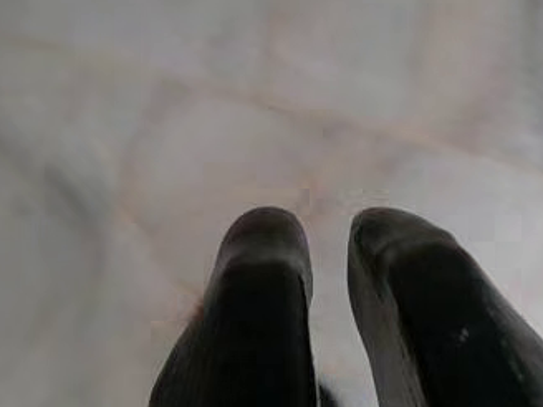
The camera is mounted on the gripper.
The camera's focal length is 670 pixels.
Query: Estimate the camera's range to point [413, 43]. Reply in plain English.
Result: The camera sees point [413, 43] at a depth of 667 mm.
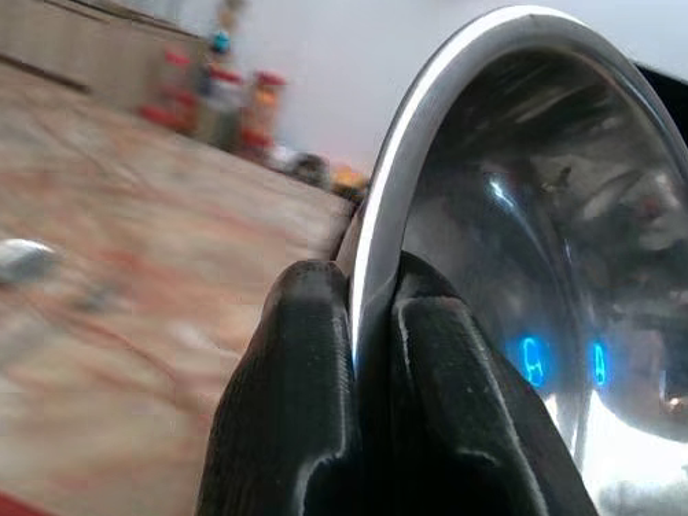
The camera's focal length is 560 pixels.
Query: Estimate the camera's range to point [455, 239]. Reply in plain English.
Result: The camera sees point [455, 239] at a depth of 154 mm.
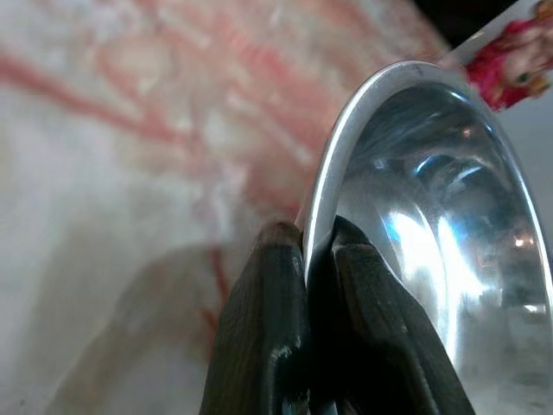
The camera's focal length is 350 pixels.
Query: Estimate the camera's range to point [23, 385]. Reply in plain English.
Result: The camera sees point [23, 385] at a depth of 100 mm.
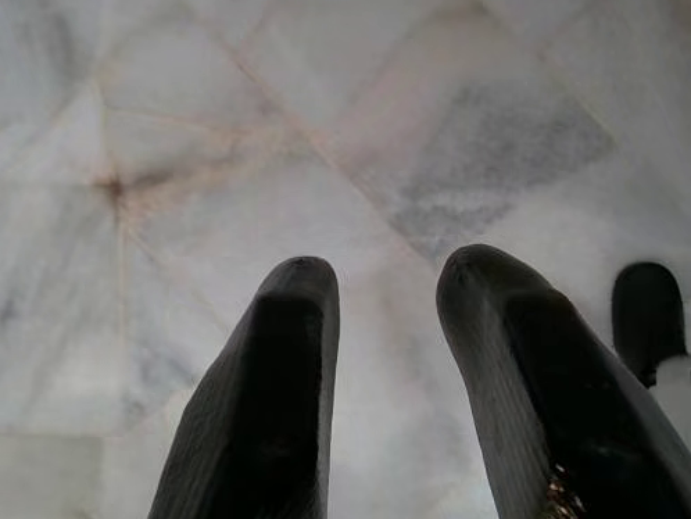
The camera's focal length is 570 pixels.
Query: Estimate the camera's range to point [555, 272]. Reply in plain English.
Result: The camera sees point [555, 272] at a depth of 648 mm.
